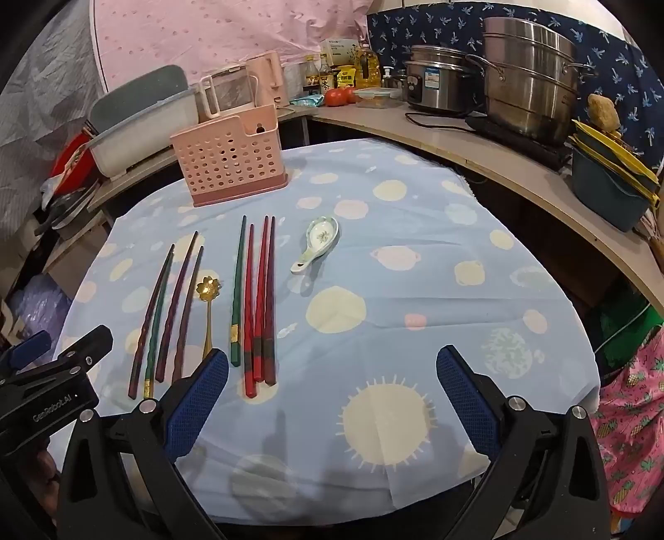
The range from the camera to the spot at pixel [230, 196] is 41.5 cm.
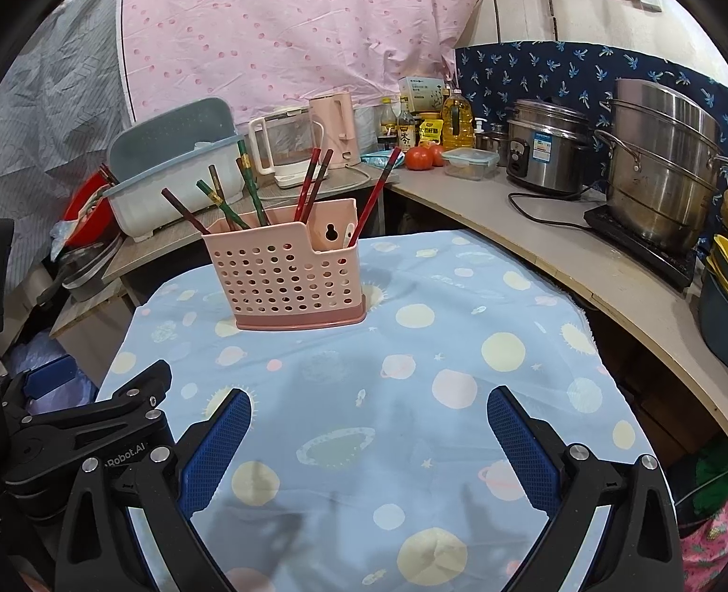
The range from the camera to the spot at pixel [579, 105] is 59.0 cm.
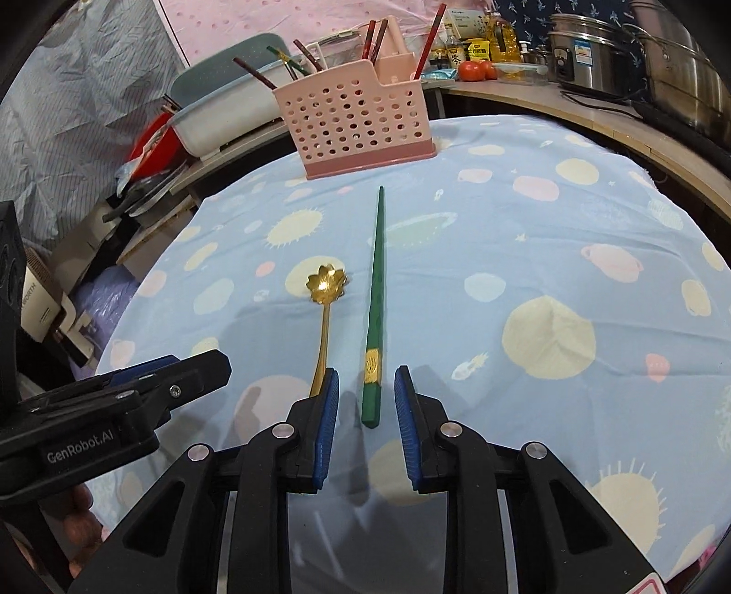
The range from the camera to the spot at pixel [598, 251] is 14.9 cm.
